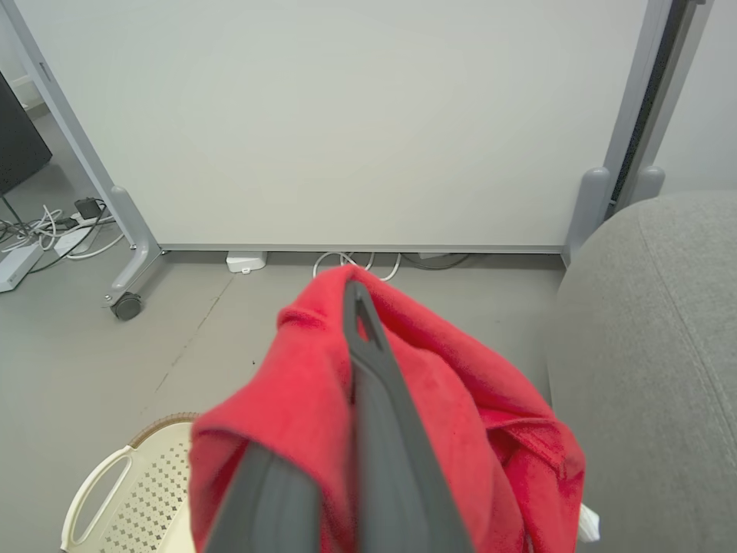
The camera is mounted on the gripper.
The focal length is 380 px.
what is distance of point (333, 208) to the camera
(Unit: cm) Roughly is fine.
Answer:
76 centimeters
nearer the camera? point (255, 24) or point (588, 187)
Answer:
point (255, 24)
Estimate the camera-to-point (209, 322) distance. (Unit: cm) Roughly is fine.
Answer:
80 centimeters
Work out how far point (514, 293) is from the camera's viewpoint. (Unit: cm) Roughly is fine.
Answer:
77 centimeters
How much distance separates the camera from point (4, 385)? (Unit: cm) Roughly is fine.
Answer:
72 centimeters
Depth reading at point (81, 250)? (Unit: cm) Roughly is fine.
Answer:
107 centimeters
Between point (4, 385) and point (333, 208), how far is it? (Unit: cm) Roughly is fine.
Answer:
79 centimeters
